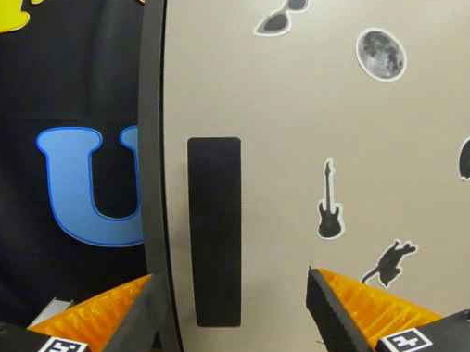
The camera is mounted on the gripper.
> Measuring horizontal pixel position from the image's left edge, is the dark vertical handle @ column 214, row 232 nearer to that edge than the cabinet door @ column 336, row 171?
yes
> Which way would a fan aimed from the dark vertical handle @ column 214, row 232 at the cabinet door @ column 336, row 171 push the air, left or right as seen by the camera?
right
